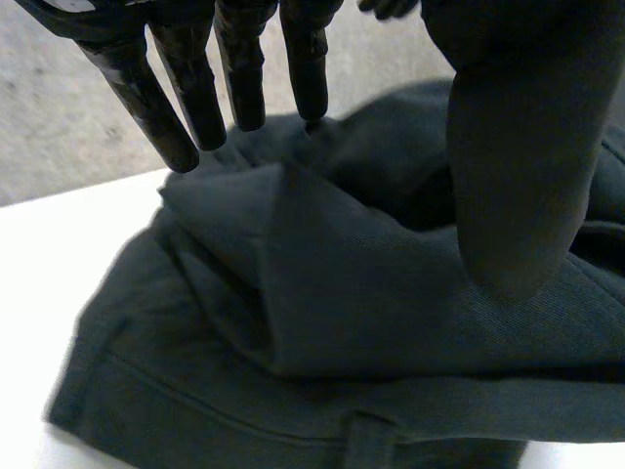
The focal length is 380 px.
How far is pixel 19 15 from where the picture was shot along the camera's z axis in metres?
0.49

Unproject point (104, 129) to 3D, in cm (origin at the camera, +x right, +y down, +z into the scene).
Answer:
(-32.9, -17.1, 59.9)

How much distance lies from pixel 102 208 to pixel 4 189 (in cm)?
13.3

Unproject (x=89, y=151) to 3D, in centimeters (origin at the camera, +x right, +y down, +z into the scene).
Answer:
(-34.8, -13.4, 59.2)

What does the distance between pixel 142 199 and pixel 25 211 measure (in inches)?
5.73

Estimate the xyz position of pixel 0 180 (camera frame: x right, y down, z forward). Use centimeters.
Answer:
(-42.8, -7.9, 52.0)

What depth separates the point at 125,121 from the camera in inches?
24.41

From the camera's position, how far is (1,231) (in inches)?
18.10

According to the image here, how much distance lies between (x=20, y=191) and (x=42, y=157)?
0.06 meters

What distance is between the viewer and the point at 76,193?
0.57m

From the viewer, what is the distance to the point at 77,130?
0.57m

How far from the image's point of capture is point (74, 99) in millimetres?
559

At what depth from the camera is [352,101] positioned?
1064 mm

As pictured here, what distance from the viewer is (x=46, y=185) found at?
561 mm

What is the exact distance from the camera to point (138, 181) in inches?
24.85
